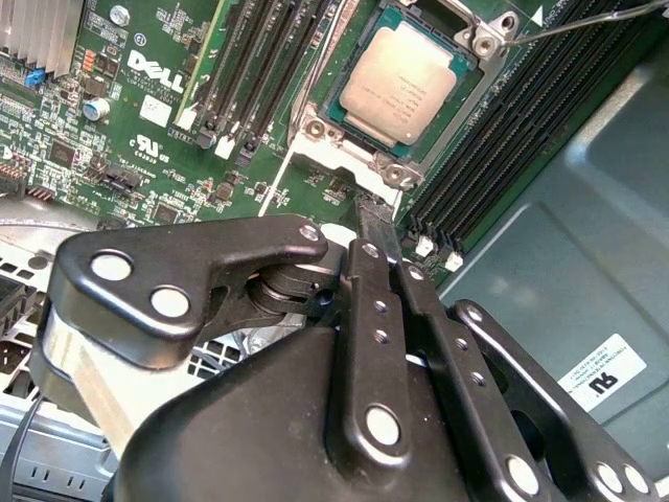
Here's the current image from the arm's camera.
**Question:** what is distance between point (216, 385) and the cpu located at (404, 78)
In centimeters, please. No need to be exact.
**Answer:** around 16cm

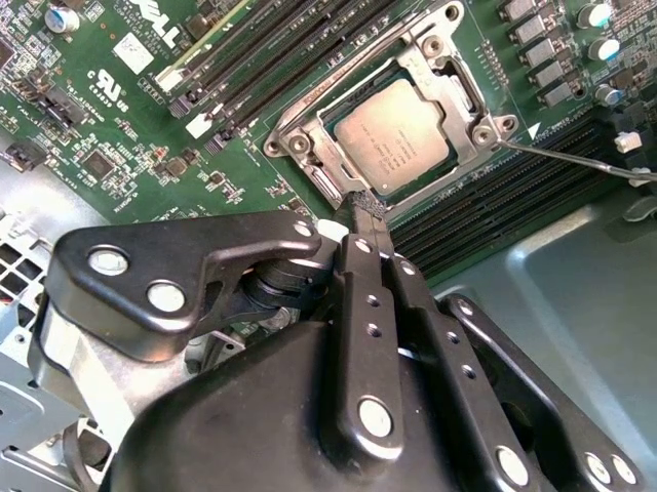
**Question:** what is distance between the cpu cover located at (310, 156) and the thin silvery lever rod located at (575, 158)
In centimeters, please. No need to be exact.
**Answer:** around 11cm

